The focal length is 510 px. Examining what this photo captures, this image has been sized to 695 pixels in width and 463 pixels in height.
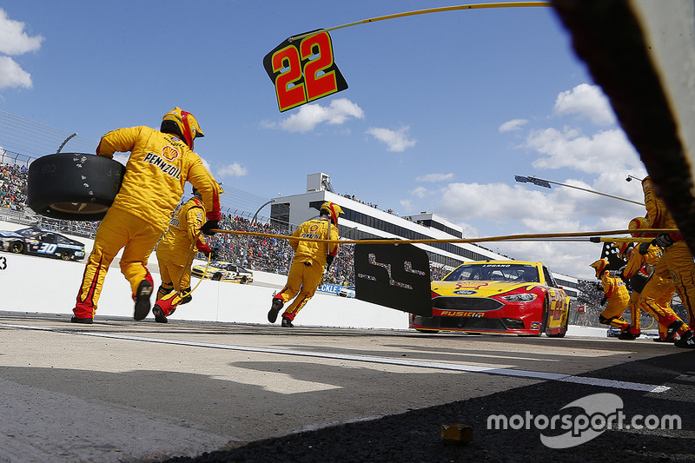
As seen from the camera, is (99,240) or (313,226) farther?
(313,226)

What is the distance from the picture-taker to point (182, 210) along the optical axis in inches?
295

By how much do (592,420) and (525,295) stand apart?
229 inches

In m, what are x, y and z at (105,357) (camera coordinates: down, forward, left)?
(0.62, 2.53, 1.20)

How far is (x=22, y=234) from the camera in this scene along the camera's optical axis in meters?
19.2

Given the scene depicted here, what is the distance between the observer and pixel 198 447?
1.08m

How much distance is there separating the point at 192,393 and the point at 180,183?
158 inches

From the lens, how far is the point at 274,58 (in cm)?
424

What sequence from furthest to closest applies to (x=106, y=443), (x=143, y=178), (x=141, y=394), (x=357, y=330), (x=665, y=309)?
(x=357, y=330)
(x=665, y=309)
(x=143, y=178)
(x=141, y=394)
(x=106, y=443)

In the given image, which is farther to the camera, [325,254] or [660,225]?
[325,254]

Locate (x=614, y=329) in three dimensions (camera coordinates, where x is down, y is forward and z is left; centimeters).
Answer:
(461, 2403, -1256)

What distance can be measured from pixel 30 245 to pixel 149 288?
678 inches

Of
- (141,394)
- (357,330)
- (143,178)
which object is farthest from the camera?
(357,330)

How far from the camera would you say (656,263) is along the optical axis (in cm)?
820

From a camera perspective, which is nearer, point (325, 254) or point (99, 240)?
point (99, 240)

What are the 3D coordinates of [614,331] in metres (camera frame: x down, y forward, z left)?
(4.60, 23.53, -12.30)

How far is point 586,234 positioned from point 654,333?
2931 cm

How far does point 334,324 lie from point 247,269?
11672mm

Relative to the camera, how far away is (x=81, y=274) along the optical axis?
10.4 meters

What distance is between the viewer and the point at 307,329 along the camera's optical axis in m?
7.85

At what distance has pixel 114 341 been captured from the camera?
11.1 feet

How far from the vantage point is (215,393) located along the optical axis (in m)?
1.72

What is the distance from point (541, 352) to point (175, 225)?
17.4ft
